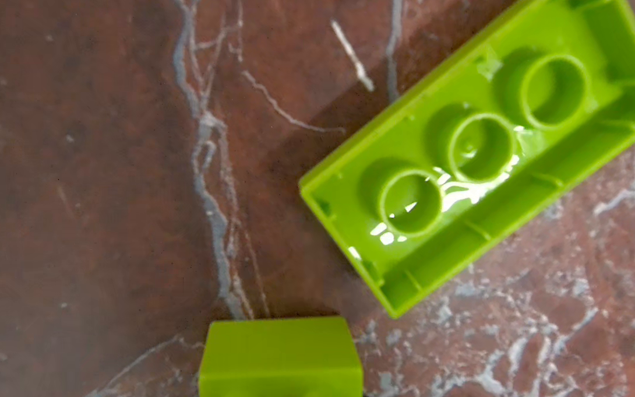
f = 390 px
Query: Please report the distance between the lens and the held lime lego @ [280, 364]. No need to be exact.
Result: approximately 8 centimetres
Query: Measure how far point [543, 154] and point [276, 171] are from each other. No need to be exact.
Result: approximately 5 centimetres
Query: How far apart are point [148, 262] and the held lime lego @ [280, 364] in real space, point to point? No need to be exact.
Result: approximately 4 centimetres
